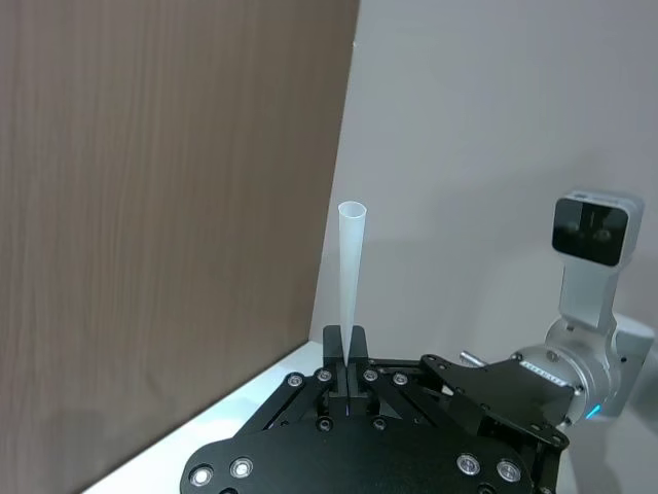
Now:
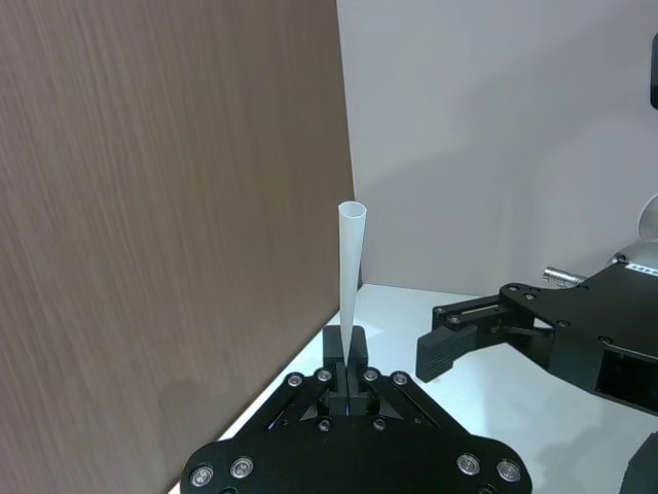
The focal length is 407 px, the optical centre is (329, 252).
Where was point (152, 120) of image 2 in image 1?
[169, 152]
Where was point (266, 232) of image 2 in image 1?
[236, 272]
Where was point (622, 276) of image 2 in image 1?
[514, 368]
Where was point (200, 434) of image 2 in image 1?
[119, 449]
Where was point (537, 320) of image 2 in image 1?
[445, 387]
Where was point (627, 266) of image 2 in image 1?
[521, 362]
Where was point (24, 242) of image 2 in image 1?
[30, 225]
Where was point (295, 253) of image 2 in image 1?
[255, 298]
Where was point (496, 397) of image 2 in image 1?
hidden
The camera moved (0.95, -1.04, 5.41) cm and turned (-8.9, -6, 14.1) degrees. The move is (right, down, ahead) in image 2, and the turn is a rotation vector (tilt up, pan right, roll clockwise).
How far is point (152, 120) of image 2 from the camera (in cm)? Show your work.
In image 1: (169, 152)
Lens distortion: small
Without the rotation = (169, 152) rotated by (8.9, 6, -14.1) degrees = (183, 126)
Disparity in x = 183 - 152 = 31 px
Pixels from centre = 183 - 329 = -146 px
Depth = (focal length · move right - pixels from centre · move ahead) / disparity = (407 · 0.95 - (-146) · 5.41) / 31 = (386.65 - (-789.86)) / 31 = 1176.51 / 31 = 38.0 cm
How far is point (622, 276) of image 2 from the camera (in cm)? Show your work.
In image 1: (514, 368)
Lens distortion: small
Without the rotation = (514, 368) rotated by (8.9, 6, -14.1) degrees = (579, 252)
Disparity in x = 579 - 622 = -43 px
Pixels from centre = 579 - 329 = 250 px
Depth = (focal length · move right - pixels from centre · move ahead) / disparity = (407 · 0.95 - 250 · 5.41) / (-43) = (386.65 - 1352.5) / (-43) = -965.85 / (-43) = 22.5 cm
